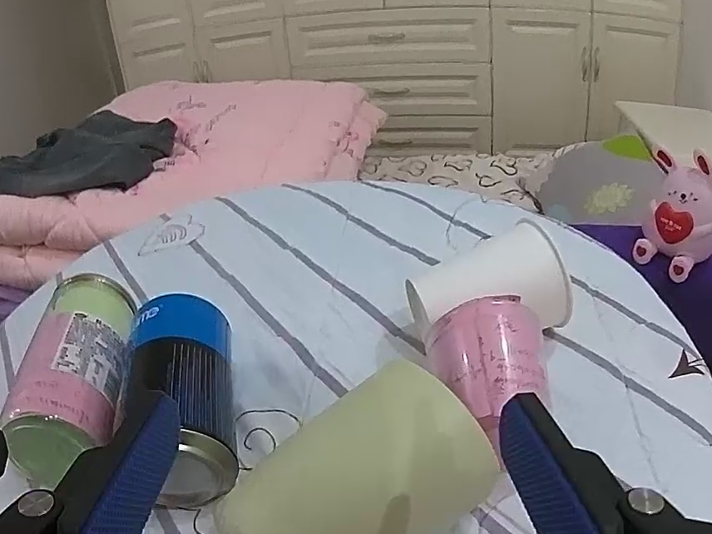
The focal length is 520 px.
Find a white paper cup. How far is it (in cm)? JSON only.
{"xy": [519, 262], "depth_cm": 28.7}
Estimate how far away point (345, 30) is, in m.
1.869
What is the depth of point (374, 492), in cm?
17.7
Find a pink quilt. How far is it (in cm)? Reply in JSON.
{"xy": [246, 134], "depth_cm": 121.4}
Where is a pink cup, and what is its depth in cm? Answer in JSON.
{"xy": [482, 348], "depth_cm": 23.7}
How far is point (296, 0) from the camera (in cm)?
183.0
